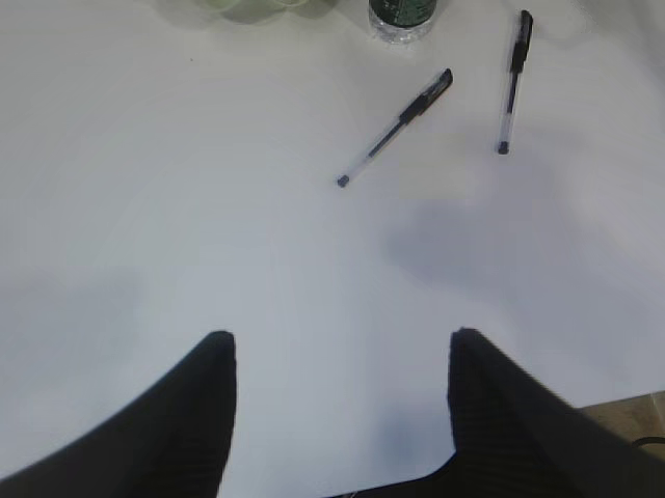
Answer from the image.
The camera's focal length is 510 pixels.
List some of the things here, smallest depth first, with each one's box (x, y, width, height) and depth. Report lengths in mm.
black cable: [632, 437, 33, 10], 394 mm
clear glass jar: [369, 0, 67, 44], 450 mm
black pen: [337, 68, 116, 120], 456 mm
black pen: [498, 10, 35, 145], 475 mm

